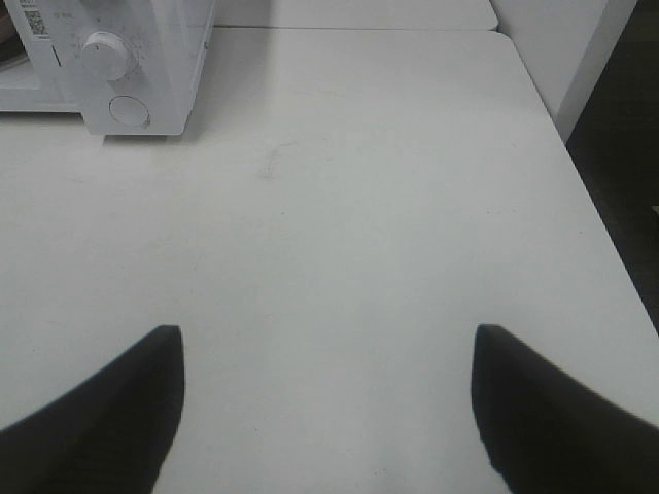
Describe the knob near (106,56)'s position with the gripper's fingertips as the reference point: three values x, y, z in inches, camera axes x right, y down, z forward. [-7.3, -6.8, 12.2]
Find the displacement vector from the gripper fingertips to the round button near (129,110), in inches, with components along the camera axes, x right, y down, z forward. [-7.5, -5.6, 14.5]
